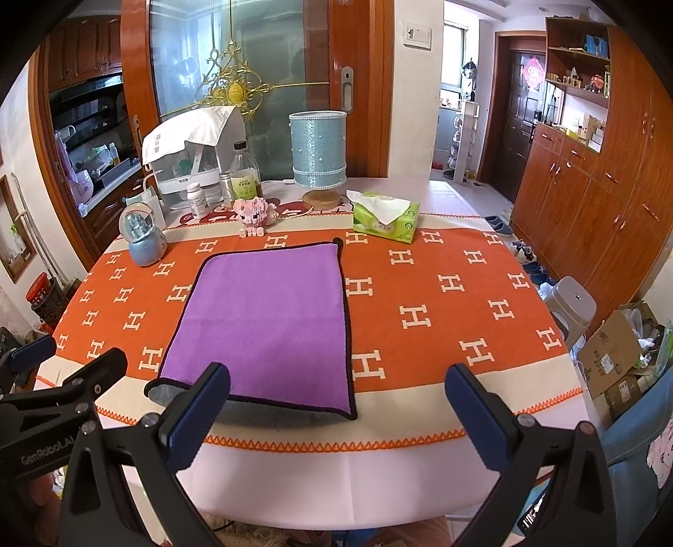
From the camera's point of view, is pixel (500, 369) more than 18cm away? Yes.
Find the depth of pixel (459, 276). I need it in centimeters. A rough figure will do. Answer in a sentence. Pixel (459, 276) lies at roughly 46cm from the camera.
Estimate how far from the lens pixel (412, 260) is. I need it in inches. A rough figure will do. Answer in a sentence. Pixel (412, 260) appears at a camera distance of 19in.
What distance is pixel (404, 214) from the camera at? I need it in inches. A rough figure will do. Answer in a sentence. From the lens, pixel (404, 214) is about 20in away.
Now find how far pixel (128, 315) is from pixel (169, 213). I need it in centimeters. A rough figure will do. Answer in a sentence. The distance separating pixel (169, 213) and pixel (128, 315) is roughly 44cm.
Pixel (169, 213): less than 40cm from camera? No.
